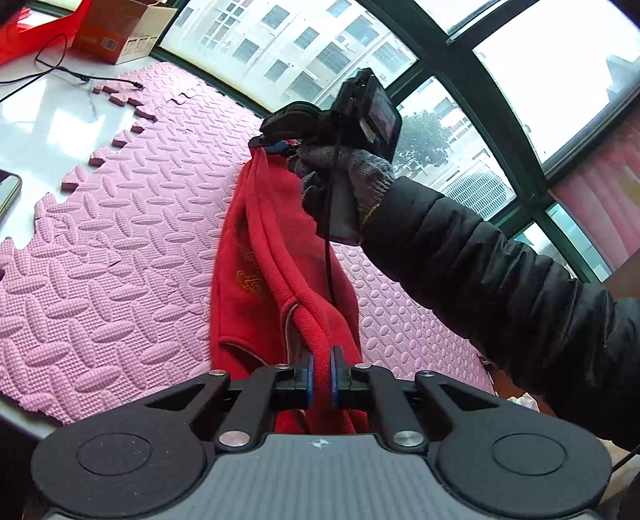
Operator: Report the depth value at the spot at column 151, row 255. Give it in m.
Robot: roughly 0.230 metres
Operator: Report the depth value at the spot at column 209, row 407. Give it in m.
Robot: roughly 0.074 metres
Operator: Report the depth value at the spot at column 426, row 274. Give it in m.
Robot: roughly 0.250 metres
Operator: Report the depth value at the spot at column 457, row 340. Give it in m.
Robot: roughly 0.656 metres
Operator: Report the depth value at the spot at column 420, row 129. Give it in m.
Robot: roughly 0.737 metres
